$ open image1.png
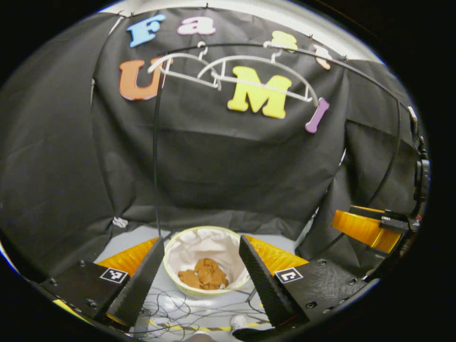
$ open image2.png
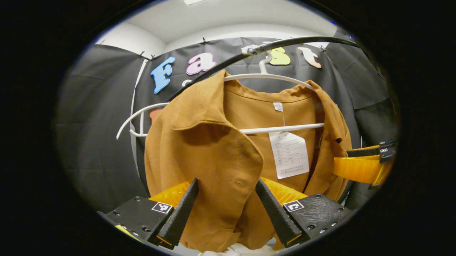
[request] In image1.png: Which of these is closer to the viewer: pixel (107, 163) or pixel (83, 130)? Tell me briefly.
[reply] Closer: pixel (83, 130)
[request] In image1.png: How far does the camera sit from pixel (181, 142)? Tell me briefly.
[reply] 30.4 inches from the camera.
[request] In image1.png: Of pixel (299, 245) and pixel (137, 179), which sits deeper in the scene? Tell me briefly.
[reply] pixel (299, 245)
